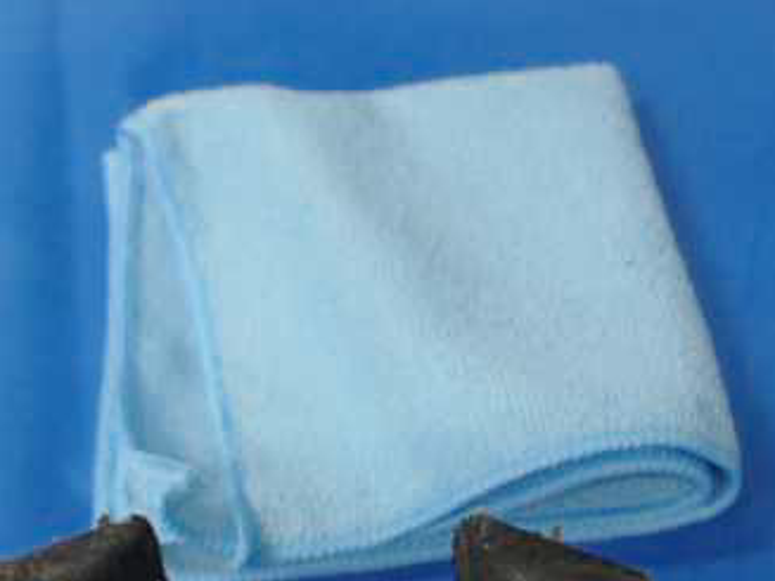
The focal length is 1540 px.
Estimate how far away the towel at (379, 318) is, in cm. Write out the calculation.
Actual span ~ 14.6 cm
Edges: (106, 350), (688, 283)
Apparent span = sqrt((688 - 106)**2 + (350 - 283)**2) = 586 px
Depth = focal length * actual span / apparent span = 1540 * 14.6 / 586 = 38.4 cm
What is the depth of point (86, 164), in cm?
45.8
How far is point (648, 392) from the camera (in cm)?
35.3
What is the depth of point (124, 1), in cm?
50.5
